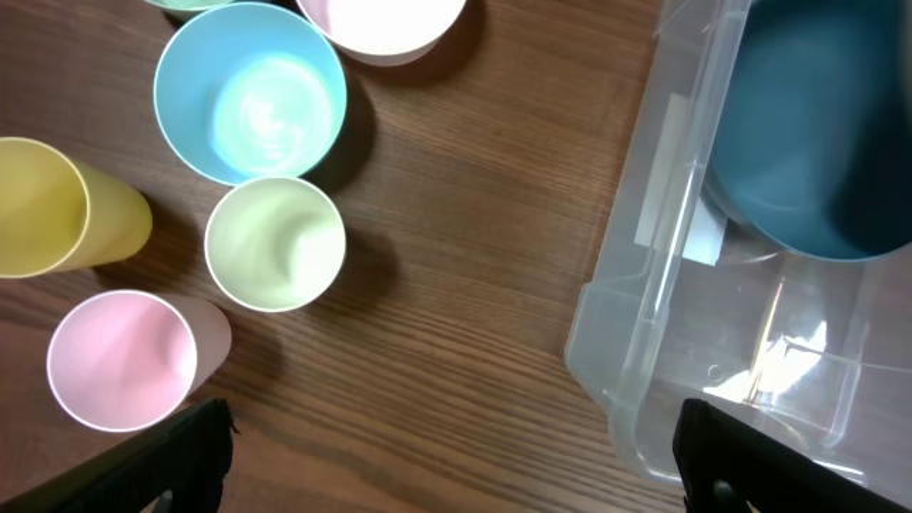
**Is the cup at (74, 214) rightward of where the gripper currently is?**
No

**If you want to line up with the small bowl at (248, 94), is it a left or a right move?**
left

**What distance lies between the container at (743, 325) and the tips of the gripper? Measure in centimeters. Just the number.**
35.7

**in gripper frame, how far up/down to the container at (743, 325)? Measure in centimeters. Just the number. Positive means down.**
13.8

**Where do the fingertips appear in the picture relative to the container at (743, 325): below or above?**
Below

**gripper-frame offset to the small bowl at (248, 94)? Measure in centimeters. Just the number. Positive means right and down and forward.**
-15.2, -3.1, 28.4

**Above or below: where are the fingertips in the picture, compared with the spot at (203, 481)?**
Above

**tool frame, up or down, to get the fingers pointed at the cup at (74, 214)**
down

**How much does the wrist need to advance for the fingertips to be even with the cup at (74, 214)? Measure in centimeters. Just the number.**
23.3

